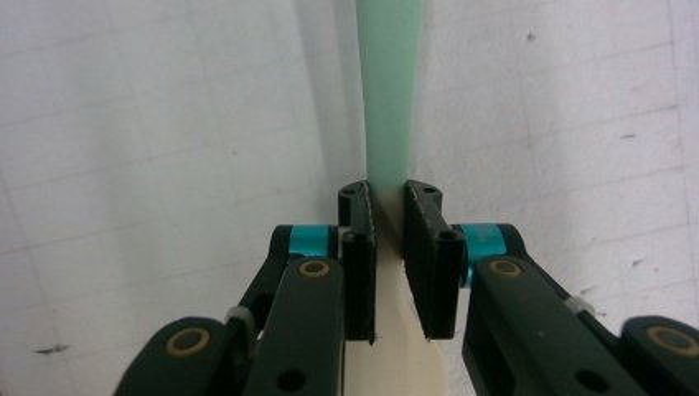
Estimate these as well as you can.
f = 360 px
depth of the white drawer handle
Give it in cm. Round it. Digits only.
not in this picture
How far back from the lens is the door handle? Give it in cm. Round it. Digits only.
door handle not found
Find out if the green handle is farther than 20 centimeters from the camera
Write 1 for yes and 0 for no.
0
